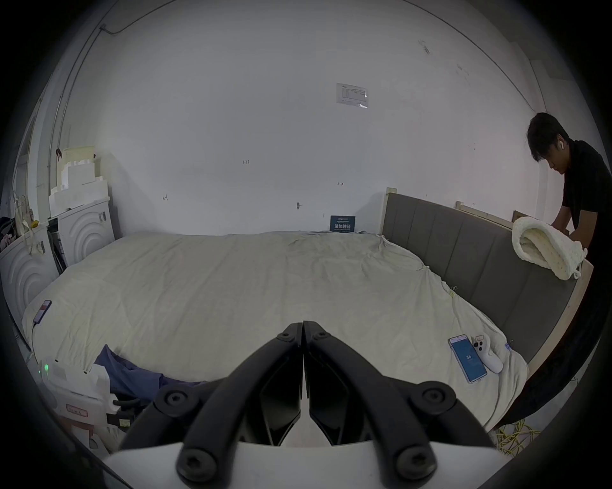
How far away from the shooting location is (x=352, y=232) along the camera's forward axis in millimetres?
1270

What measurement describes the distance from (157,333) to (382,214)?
134.8 centimetres

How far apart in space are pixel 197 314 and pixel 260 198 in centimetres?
85.6

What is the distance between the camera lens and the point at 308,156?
3.486 ft

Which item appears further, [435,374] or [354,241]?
[354,241]

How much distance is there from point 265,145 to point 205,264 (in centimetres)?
79.2

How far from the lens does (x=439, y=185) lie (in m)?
1.197

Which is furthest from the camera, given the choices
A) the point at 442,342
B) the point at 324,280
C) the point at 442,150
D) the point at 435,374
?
the point at 442,150

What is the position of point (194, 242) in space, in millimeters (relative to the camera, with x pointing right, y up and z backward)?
(-663, 15, -948)

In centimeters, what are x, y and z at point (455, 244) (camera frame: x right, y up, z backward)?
(56.4, 0.0, -53.7)

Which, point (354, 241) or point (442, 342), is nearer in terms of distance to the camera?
point (442, 342)

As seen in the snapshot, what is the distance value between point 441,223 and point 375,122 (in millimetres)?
851

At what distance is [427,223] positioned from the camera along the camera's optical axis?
71.0 cm

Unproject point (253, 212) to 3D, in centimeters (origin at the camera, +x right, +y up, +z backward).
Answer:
(-35.0, 21.7, -115.3)

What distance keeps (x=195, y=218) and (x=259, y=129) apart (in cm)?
74.1

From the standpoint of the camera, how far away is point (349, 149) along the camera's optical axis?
1.065 meters

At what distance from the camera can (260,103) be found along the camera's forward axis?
89.9 centimetres

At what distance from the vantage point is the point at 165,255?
0.756m

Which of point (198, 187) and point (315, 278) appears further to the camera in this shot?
point (198, 187)

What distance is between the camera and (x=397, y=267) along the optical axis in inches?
28.11

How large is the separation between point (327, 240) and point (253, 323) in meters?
0.684

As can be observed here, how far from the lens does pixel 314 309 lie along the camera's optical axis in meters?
0.504

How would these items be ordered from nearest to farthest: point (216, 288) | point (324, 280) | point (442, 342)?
point (442, 342), point (216, 288), point (324, 280)
